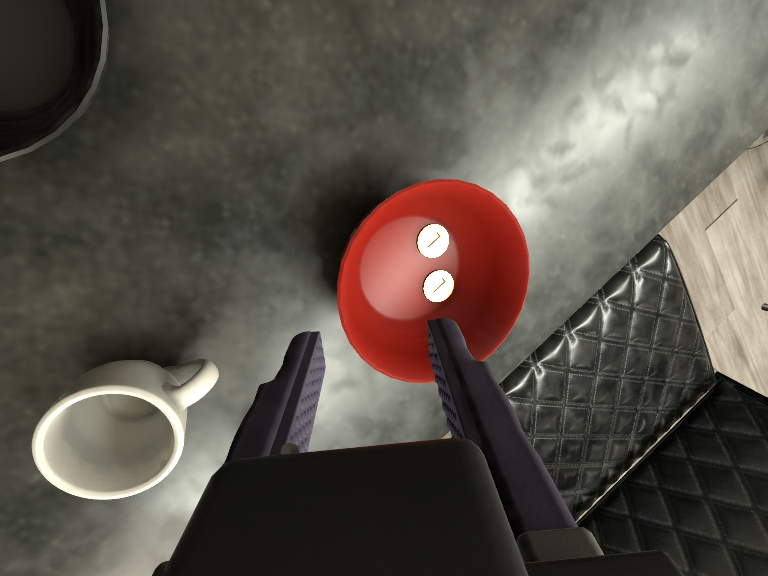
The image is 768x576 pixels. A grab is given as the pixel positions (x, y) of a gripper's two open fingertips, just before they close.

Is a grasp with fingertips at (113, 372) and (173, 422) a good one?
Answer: No

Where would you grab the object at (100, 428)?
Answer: [[33, 406], [206, 428]]

